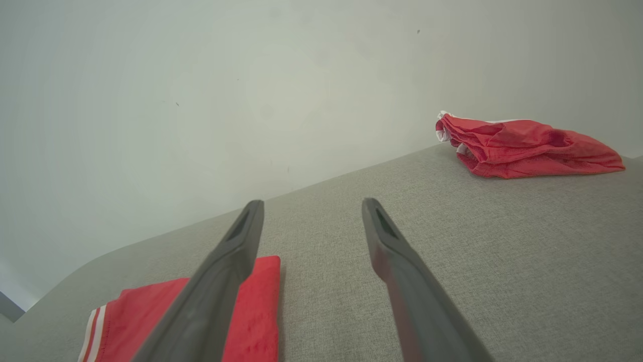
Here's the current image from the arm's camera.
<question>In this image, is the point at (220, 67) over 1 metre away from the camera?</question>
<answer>No</answer>
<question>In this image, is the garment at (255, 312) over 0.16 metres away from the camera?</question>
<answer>Yes</answer>
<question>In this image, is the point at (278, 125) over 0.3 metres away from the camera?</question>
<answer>Yes</answer>
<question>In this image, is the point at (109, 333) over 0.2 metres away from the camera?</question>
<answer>Yes</answer>
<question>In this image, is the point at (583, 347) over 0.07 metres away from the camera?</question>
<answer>Yes</answer>
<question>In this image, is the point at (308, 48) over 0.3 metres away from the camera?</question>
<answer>Yes</answer>
